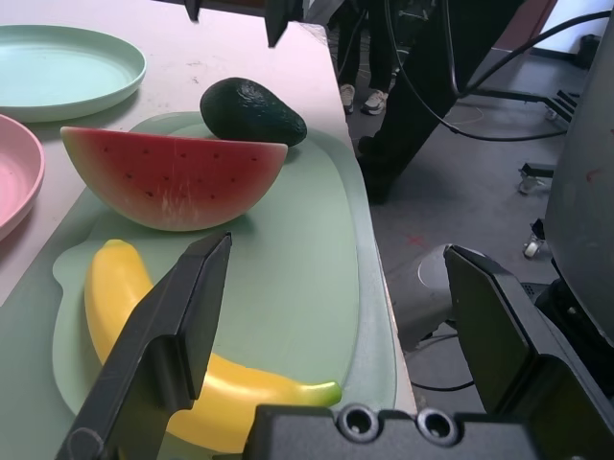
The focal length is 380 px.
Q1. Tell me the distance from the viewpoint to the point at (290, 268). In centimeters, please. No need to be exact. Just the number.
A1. 26

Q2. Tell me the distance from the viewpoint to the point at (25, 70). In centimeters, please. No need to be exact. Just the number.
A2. 39

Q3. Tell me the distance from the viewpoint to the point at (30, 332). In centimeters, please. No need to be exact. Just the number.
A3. 20

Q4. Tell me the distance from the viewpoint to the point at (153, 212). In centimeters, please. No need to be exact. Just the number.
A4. 24

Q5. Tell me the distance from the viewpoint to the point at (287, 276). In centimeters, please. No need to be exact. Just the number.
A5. 25

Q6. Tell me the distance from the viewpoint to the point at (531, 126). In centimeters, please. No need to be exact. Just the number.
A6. 218

